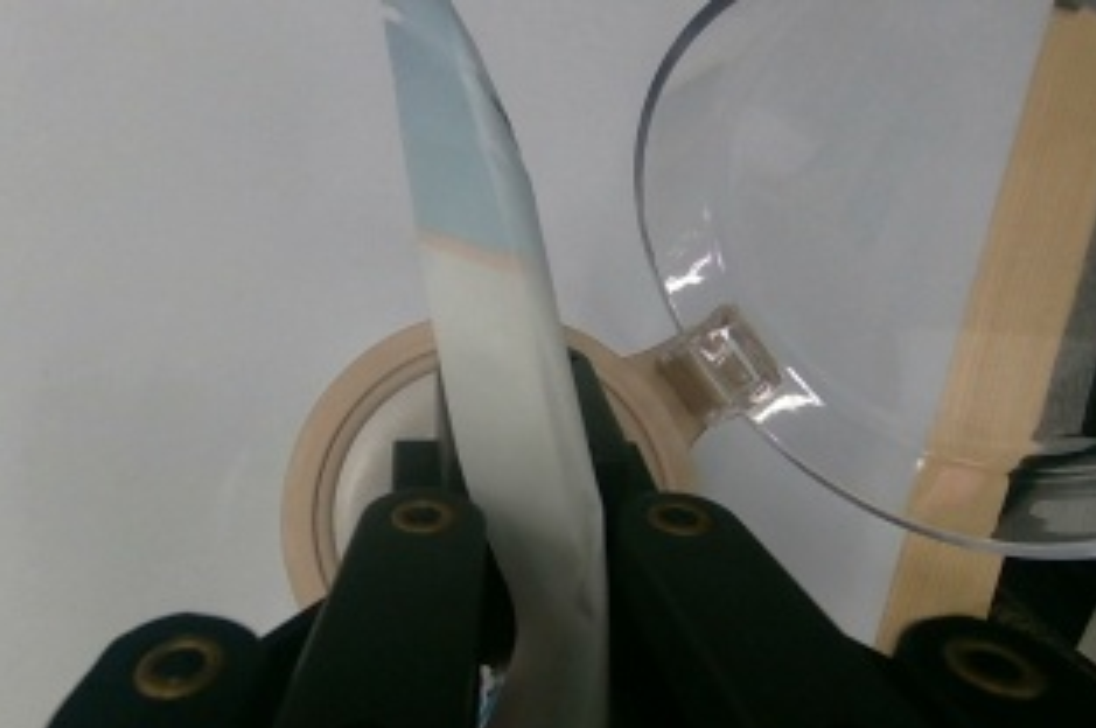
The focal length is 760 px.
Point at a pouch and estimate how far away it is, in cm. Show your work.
Position in the image: (502, 330)
Edge pixels: (451, 423), (580, 410)
Apparent size = sqrt((580 - 451)**2 + (423 - 410)**2) = 130 px
Physical size ~ 1.6 cm
Distance = focal length * physical size / apparent size = 760 * 1.6 / 130 = 9.4 cm
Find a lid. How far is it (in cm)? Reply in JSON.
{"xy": [849, 225], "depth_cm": 20.6}
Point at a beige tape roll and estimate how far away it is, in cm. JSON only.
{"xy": [316, 488], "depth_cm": 14.2}
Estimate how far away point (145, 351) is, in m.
0.24
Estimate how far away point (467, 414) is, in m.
0.09
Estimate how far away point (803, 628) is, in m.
0.06
